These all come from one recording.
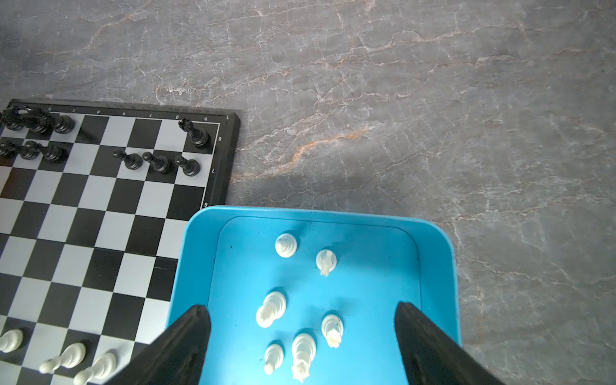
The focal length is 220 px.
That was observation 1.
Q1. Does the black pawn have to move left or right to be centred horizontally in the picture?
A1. right

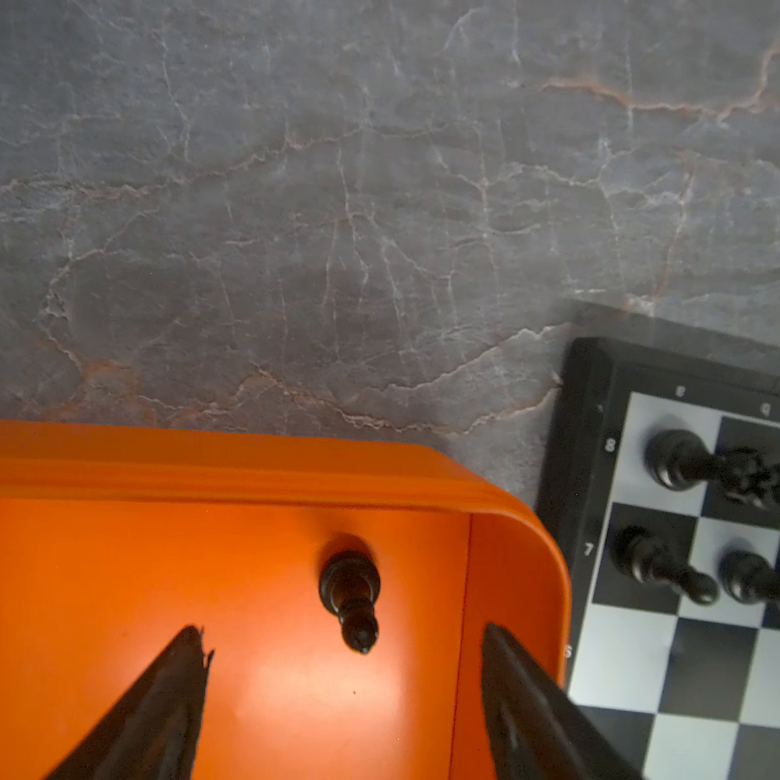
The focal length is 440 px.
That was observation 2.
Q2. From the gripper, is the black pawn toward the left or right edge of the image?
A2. right

